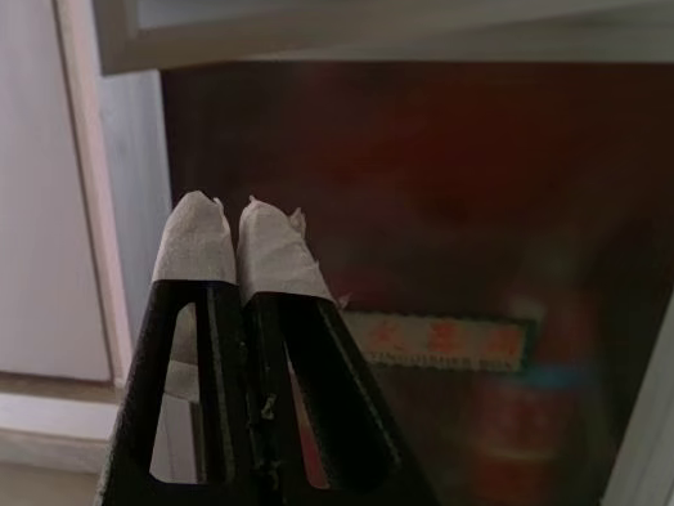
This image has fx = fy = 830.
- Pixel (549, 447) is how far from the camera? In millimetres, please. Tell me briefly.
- Pixel (549, 447) sits 1159 mm from the camera.
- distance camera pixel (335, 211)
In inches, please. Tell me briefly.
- The z-distance from the camera to pixel (335, 211) is 38.1 in.
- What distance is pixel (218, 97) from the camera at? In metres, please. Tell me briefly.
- The range from the camera to pixel (218, 97) is 0.892 m.
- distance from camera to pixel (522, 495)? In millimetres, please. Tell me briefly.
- From where the picture was taken, pixel (522, 495) is about 1216 mm away.
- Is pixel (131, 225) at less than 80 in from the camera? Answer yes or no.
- Yes
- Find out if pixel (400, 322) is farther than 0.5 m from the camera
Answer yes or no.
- Yes
